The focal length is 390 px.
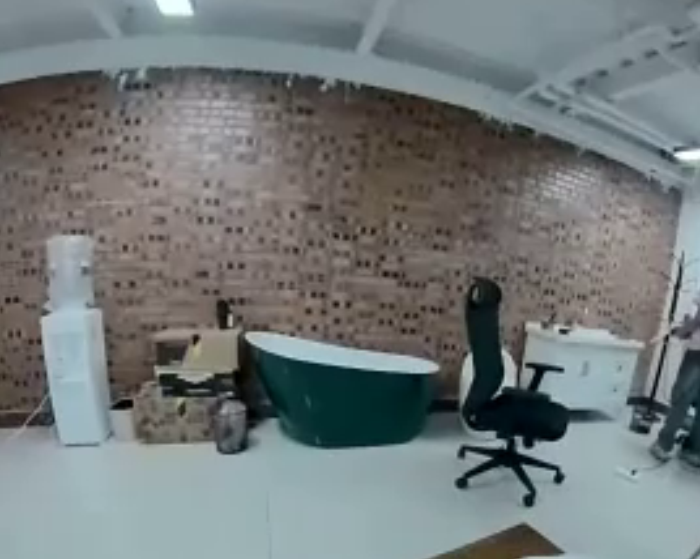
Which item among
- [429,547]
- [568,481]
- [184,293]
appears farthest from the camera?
[184,293]

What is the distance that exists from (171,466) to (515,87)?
386.9cm

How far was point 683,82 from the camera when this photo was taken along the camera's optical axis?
105.76 inches

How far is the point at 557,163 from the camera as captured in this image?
3538 millimetres

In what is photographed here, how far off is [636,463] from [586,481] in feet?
2.297

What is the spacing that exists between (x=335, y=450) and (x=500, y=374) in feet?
3.783

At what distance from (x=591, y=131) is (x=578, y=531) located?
3.674 metres

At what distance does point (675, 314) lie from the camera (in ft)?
12.377

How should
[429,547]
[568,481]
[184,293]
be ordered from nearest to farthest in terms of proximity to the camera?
1. [429,547]
2. [568,481]
3. [184,293]

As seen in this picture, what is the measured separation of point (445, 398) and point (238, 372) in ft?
5.666

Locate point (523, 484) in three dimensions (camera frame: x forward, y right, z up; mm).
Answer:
(1811, 933, -1086)

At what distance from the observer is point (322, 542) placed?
1450 mm

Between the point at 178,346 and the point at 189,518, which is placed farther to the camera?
the point at 178,346

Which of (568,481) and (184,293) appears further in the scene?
(184,293)

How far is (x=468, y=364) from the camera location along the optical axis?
2.905 meters

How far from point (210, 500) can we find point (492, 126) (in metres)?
3.461

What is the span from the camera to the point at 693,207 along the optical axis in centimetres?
378.9

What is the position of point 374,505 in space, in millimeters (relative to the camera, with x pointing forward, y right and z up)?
(1747, 86, -1098)

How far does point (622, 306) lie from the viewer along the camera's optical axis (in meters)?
3.708

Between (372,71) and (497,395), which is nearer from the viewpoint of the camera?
(497,395)

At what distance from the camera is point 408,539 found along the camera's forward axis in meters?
1.453

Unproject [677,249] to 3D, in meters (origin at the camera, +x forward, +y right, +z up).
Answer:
(3.885, 3.774, 0.642)

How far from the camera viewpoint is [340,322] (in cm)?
311.4
